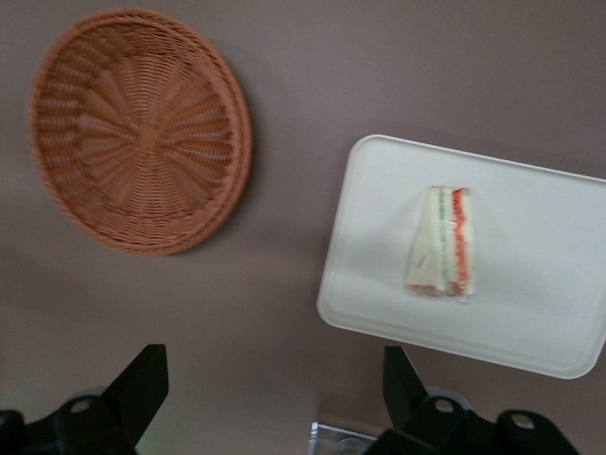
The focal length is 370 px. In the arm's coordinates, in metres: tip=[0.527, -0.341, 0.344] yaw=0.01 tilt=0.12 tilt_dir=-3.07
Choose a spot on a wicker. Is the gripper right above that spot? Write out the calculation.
Wicker: at (139, 123)
Spot straight below the gripper: (325, 227)
Error right in the image ≈ -0.250 m
Error up in the image ≈ 0.142 m
Image right, in the arm's axes = (cos(yaw), sin(yaw)) = (cos(0.01), sin(0.01)) = (1.000, 0.010)
Image up, in the arm's axes = (-sin(yaw), cos(yaw)) = (-0.010, 1.000)
Move = error right × image right + error up × image up = -0.250 × (1.000, 0.010) + 0.142 × (-0.010, 1.000) = (-0.251, 0.139) m
Target = tip + move = (0.527, -0.341) + (-0.251, 0.139) = (0.276, -0.202) m
Length of the move = √((-0.251)² + 0.139²) = 0.287 m
Lined up (within 0.02 m)? 0.287 ≥ 0.02, so no
